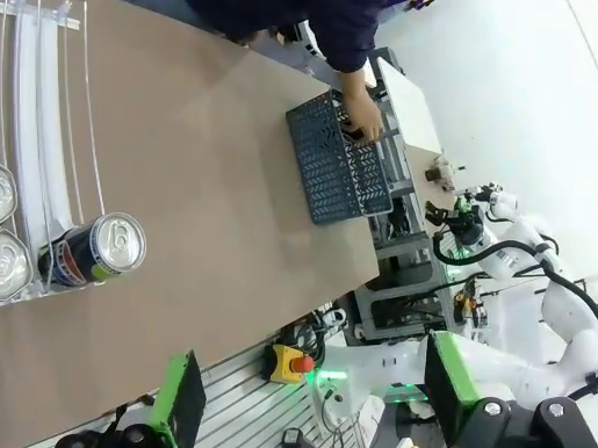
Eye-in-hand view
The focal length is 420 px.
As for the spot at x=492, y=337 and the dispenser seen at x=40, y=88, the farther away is the spot at x=492, y=337.
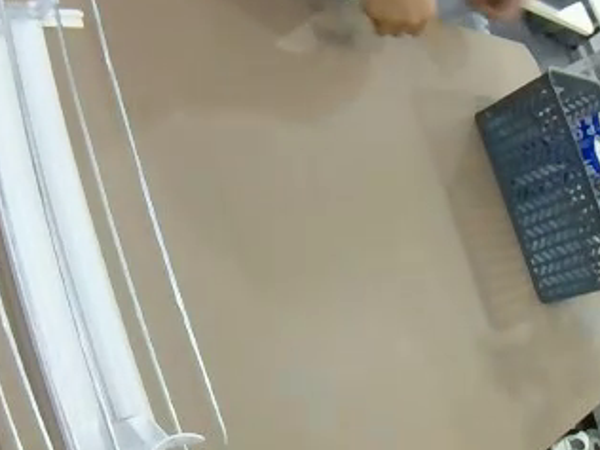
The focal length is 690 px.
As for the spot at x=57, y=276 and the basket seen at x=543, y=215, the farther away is the basket seen at x=543, y=215.
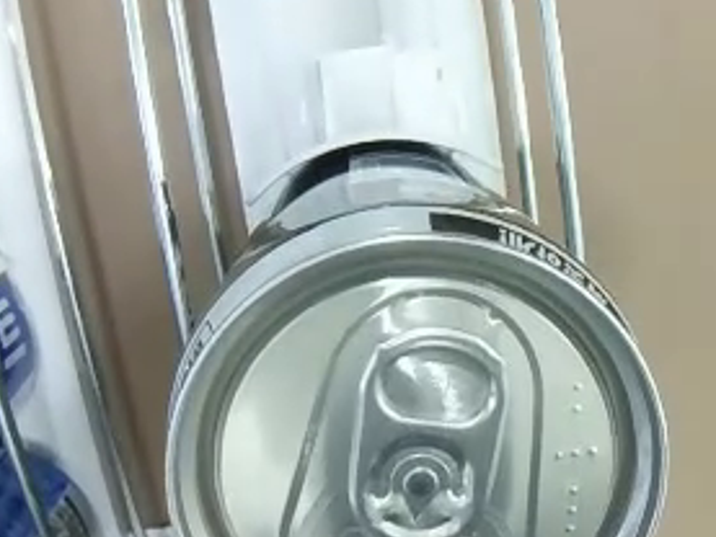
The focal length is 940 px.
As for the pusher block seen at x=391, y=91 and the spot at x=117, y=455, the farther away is the spot at x=117, y=455.
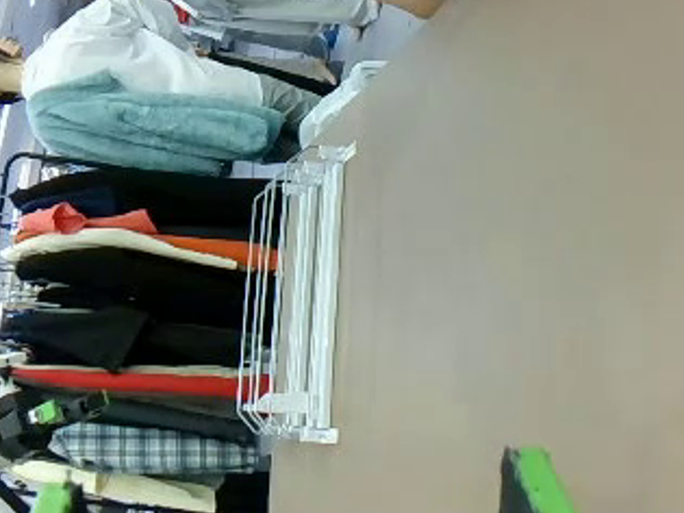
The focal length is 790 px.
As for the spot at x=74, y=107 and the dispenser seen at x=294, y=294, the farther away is the spot at x=74, y=107.
